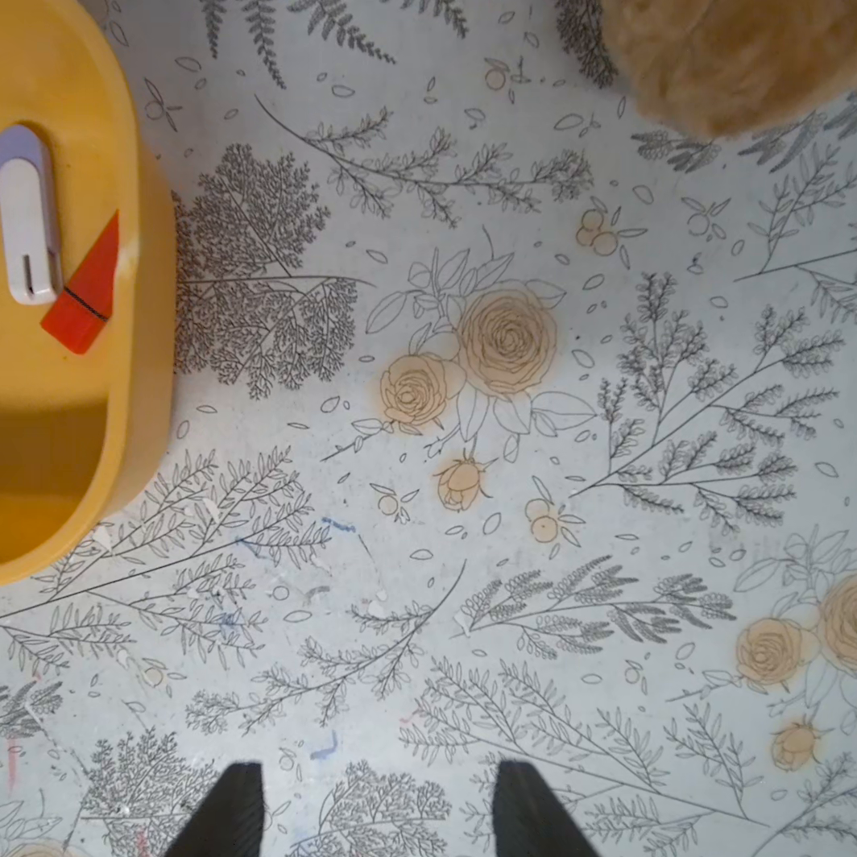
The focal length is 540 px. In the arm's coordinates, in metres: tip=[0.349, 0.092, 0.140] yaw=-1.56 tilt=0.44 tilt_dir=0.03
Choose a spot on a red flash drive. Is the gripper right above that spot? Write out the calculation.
Red flash drive: pixel (76, 316)
Where the gripper would land: (383, 608)
Gap right in the picture ~ -0.118 m
Gap up in the picture ~ 0.106 m
Picture right, in the arm's axes = (cos(yaw), sin(yaw)) = (cos(-1.56), sin(-1.56)) = (0.011, -1.000)
Picture up, in the arm's axes = (-sin(yaw), cos(yaw)) = (1.000, 0.011)
Move = gap right * picture right + gap up * picture up = -0.118 * (0.011, -1.000) + 0.106 * (1.000, 0.011) = (0.105, 0.119) m
Target = tip + move = (0.349, 0.092) + (0.105, 0.119) = (0.454, 0.211) m
Length of the move = sqrt(0.105**2 + 0.119**2) = 0.159 m
Lined up (within 0.02 m)? 0.159 >= 0.02, so no
